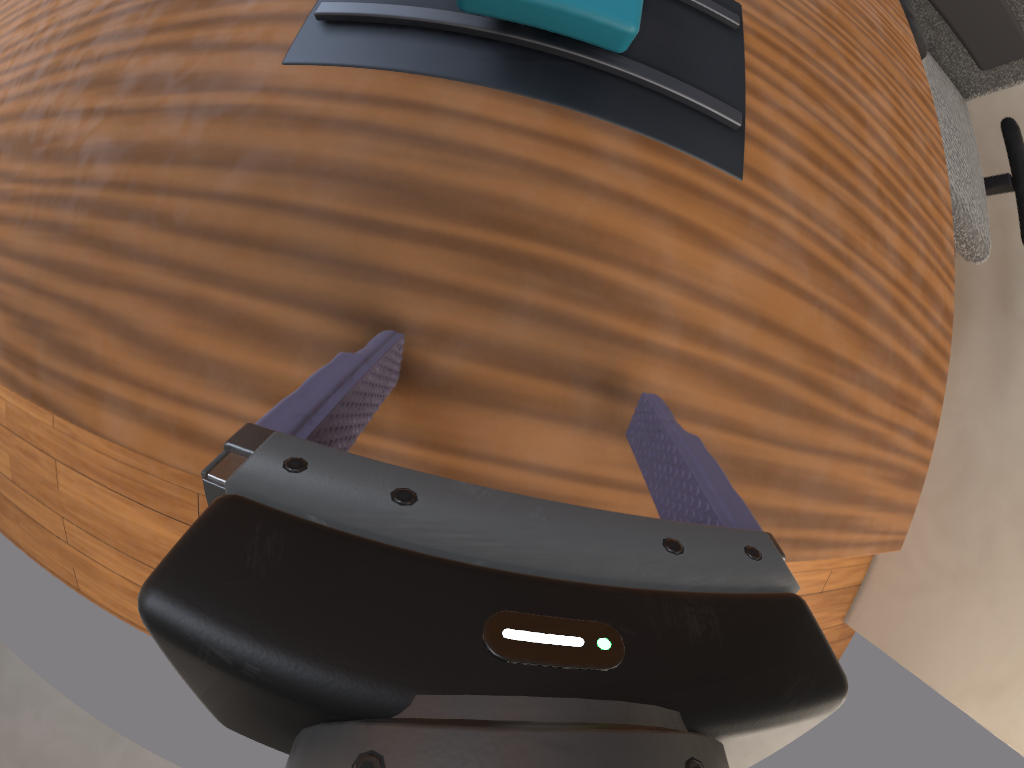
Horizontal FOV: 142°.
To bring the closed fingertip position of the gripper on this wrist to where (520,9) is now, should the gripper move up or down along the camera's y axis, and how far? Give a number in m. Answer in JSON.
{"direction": "up", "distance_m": 0.178}

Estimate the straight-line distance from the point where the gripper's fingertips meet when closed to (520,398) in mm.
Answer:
12

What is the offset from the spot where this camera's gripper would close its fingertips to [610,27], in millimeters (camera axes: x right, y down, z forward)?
(43, -169, -47)

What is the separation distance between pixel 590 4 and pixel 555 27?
0.022 m

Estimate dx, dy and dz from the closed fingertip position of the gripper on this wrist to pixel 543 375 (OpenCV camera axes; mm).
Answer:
(11, -5, 11)

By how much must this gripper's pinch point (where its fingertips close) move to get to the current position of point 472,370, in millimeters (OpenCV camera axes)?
(-22, -8, 6)

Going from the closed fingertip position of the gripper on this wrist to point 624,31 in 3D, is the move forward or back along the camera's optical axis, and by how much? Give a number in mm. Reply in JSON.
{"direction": "back", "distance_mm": 47}

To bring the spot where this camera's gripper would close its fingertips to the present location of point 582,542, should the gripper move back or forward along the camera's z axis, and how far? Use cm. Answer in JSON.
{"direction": "back", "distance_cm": 11.9}

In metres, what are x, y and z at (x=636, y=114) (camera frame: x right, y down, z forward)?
(0.069, -0.148, 0.186)

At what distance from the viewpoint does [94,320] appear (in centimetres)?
15.5

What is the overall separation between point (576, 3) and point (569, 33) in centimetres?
2.0

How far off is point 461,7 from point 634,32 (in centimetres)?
8.5

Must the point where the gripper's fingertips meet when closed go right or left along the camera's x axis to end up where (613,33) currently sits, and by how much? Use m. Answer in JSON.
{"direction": "right", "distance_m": 0.045}

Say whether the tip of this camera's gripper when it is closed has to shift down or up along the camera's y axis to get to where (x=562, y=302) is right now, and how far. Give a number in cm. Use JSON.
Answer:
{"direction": "up", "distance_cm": 4.0}

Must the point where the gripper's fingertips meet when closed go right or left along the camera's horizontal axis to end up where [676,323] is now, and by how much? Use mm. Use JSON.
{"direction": "right", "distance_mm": 83}

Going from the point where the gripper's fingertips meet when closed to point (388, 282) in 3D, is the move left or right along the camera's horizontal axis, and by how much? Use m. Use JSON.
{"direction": "left", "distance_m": 0.061}

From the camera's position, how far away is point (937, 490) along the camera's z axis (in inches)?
43.08

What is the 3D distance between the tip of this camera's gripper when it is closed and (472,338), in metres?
0.032

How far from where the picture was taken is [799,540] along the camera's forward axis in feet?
0.780

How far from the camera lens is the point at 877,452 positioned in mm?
243
